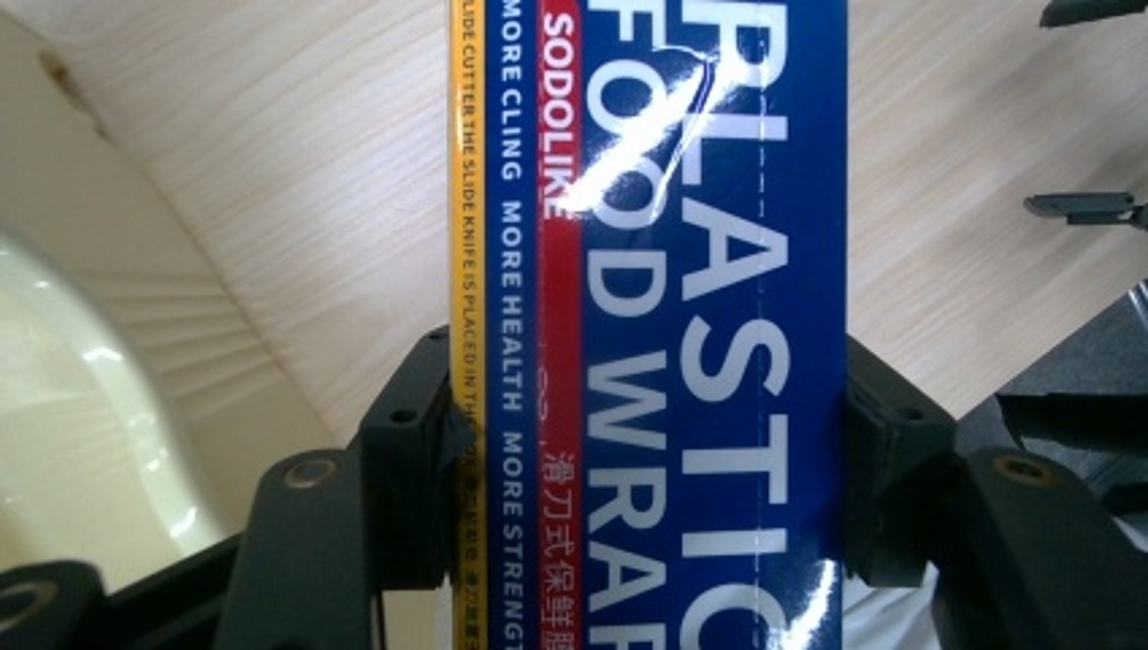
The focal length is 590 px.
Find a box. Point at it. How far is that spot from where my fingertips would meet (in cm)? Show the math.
Where the fingertips would meet: at (624, 364), depth ≈ 11.4 cm
Box: at (648, 112), depth ≈ 8.0 cm
Forward = object depth - fingertip depth = 8.0 - 11.4 = -3.4 cm
Right of the fingertips ≈ 0.0 cm
Down from the fingertips ≈ -3.6 cm
Straight-line distance = √(forward² + right² + down²) = √((-3.4)² + 0.0² + (-3.6)²) = 5.0 cm
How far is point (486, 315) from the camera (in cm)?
8.0
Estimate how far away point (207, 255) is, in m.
0.273
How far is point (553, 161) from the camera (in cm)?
7.9
